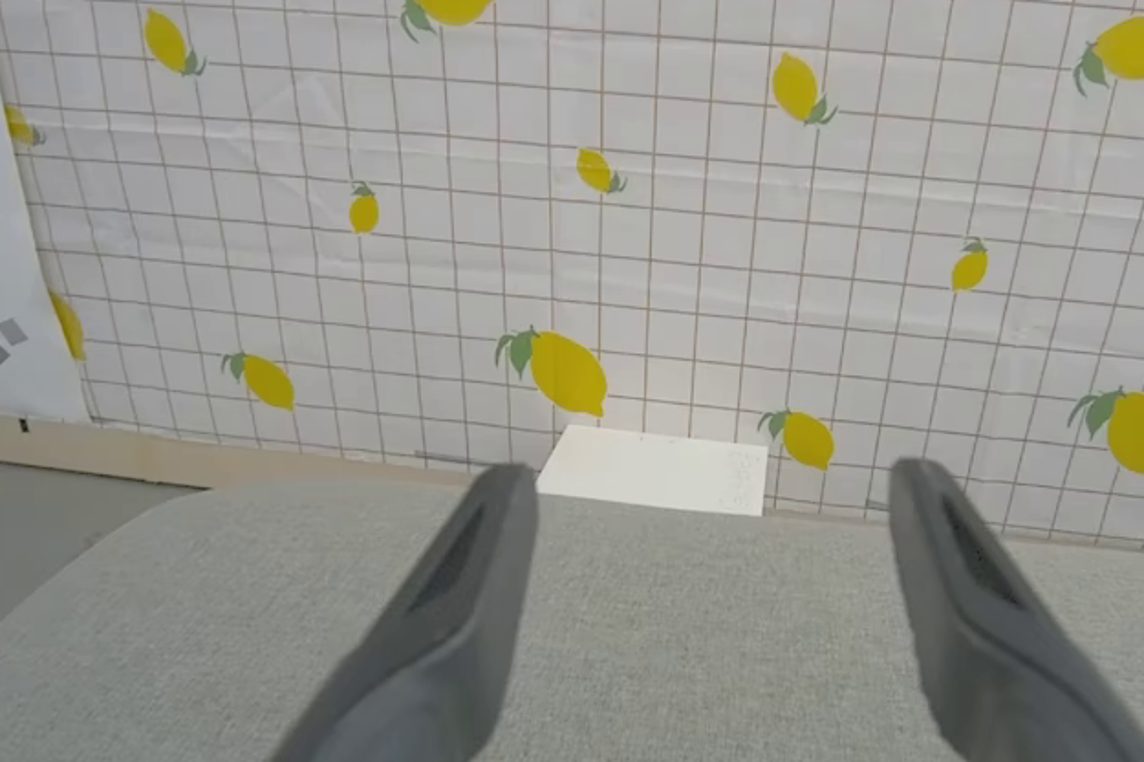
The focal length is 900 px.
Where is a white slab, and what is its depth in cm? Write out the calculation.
Position in the image: (610, 464)
Endpoints: (550, 458), (763, 483)
Apparent size = sqrt((763 - 550)^2 + (483 - 458)^2) = 214 px
True size: about 20.7 cm
Depth = focal length * true size / apparent size = 900 * 20.7 / 214 = 87.1 cm
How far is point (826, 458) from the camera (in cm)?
92.3
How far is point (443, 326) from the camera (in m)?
0.911
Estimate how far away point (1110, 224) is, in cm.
78.3
